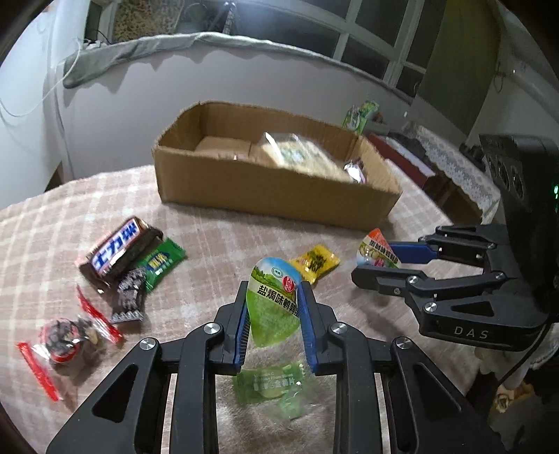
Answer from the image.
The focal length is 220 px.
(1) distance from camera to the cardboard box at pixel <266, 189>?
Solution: About 19.0 cm
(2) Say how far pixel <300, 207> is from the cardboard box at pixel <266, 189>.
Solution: About 4.0 cm
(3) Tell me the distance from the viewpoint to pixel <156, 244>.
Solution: About 16.4 cm
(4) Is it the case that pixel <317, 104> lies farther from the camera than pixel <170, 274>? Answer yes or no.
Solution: Yes
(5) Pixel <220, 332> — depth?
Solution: About 7.5 cm
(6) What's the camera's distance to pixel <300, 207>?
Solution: About 20.8 cm
